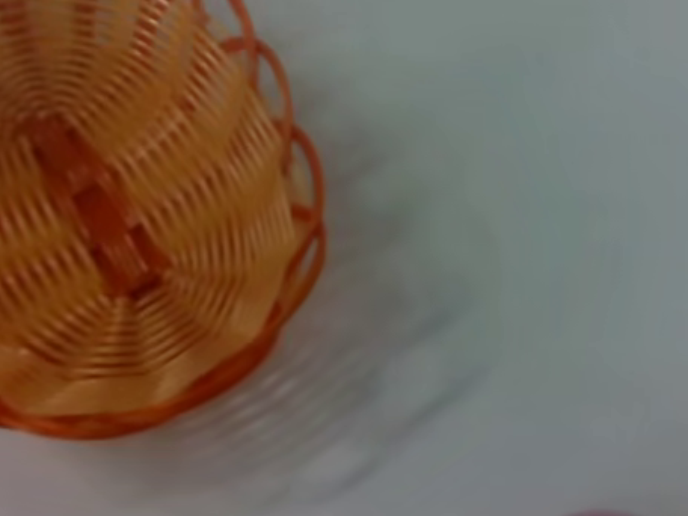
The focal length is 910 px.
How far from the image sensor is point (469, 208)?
289mm

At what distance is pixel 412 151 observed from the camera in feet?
0.989

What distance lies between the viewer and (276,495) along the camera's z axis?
0.821 feet

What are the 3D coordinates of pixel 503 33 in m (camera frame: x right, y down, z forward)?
(0.057, -0.081, 0.324)

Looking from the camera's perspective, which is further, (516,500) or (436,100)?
(436,100)

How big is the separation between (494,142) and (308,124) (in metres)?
0.063

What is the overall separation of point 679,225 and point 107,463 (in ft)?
0.602

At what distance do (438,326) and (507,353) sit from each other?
22 millimetres

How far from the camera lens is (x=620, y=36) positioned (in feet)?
1.050

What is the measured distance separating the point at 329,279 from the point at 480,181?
60 millimetres

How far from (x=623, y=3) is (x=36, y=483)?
25.1 cm

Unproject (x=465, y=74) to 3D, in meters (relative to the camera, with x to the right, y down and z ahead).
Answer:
(0.043, -0.064, 0.317)

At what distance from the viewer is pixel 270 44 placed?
1.075 feet

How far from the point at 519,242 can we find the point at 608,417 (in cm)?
6.0

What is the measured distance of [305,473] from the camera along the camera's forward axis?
0.829 feet

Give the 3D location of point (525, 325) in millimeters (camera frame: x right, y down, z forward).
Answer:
(54, 20, 268)

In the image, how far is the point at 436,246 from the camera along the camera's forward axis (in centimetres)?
28.3

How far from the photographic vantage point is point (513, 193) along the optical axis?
291mm

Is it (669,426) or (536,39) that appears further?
(536,39)

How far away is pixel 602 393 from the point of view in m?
0.257
